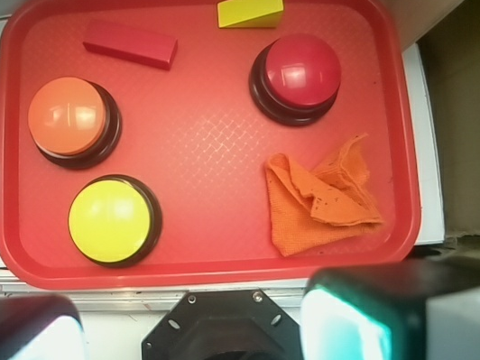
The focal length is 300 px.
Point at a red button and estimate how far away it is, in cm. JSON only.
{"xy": [296, 76], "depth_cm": 26.7}
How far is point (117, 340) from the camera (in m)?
0.299
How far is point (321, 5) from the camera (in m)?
0.311
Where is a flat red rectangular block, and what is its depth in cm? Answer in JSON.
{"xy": [130, 43], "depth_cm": 29.7}
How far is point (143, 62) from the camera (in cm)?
30.5
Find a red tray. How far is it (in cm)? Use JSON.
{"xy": [205, 141], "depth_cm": 30.3}
